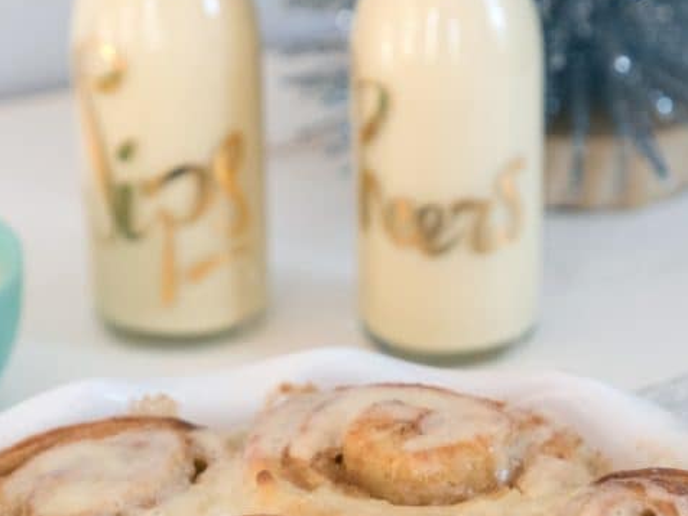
Q: Is the gold tree stand nearer to the camera than the glass milk bottle located at (445, 122), or the other way round?
A: glass milk bottle
Q: How far is the gold tree stand located at (626, 166) to the baked dough located at (408, 463)? In millimetres, please.
A: 291
